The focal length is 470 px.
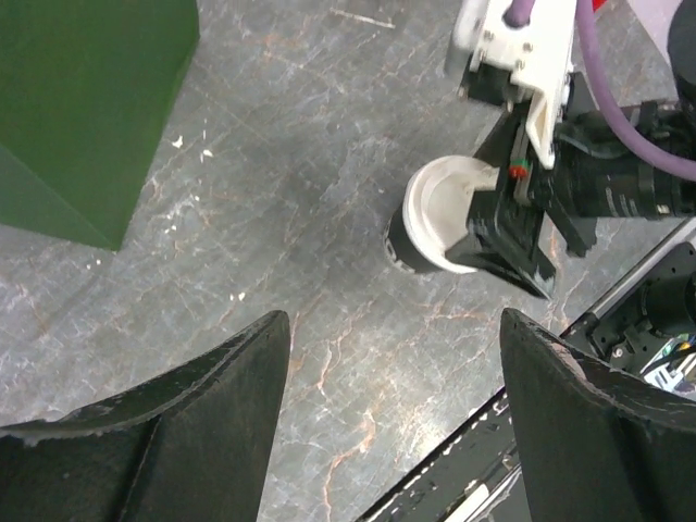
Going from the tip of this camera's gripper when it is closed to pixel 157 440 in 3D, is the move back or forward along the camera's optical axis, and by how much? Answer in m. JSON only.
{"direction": "back", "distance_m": 0.078}

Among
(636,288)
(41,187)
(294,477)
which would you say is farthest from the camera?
(636,288)

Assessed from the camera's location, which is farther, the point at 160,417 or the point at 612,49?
the point at 612,49

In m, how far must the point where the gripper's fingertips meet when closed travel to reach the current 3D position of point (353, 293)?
0.281

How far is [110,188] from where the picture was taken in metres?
0.333

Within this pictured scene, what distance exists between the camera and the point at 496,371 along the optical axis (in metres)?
0.445

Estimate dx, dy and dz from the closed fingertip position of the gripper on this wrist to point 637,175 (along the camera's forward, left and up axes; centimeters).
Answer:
(5.3, -11.8, 5.8)

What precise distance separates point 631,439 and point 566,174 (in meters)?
0.186

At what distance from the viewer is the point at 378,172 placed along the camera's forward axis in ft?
1.508

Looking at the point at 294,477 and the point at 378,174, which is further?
the point at 378,174

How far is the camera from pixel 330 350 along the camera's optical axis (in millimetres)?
415

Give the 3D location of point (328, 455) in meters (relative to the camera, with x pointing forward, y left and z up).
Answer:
(0.397, 0.015, -0.163)

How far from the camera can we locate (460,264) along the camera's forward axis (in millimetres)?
321

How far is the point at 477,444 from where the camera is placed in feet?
1.398

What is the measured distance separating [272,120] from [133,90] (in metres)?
0.142

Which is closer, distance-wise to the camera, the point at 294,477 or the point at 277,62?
the point at 294,477

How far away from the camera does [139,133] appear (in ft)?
1.187

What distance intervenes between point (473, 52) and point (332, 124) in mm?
296

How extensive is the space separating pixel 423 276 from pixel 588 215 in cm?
22.4

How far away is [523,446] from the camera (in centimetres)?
11.7

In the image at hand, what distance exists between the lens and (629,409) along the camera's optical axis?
2.72 inches

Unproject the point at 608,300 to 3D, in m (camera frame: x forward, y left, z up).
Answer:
(0.492, -0.289, -0.044)

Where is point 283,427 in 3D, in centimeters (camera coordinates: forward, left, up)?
(39.4, 5.2, -13.7)

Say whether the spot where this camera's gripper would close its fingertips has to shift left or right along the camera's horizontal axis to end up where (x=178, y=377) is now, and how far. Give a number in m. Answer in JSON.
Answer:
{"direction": "left", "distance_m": 0.048}

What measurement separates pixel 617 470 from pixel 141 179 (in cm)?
40.4

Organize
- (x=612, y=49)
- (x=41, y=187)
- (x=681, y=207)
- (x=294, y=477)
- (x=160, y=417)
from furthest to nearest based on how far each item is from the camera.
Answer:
1. (x=612, y=49)
2. (x=294, y=477)
3. (x=41, y=187)
4. (x=681, y=207)
5. (x=160, y=417)

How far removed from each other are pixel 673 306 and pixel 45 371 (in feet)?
1.846
